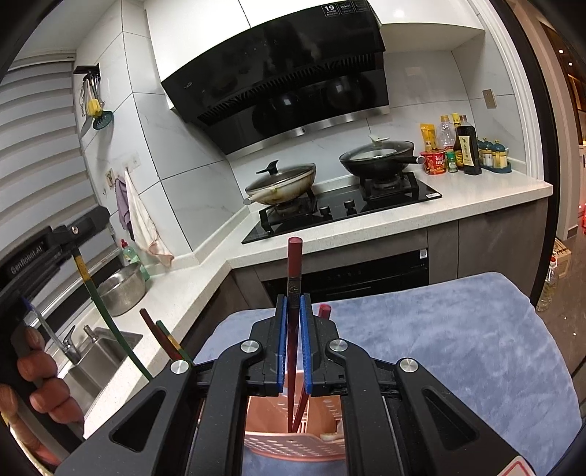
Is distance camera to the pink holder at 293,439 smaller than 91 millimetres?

No.

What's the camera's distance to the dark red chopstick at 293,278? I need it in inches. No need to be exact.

Approximately 4 inches.

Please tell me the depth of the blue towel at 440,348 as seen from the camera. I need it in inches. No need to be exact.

Approximately 10 inches.

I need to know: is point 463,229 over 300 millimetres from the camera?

Yes.

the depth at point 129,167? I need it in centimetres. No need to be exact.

Approximately 69 centimetres.

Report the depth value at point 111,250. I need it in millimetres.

Approximately 848 millimetres.

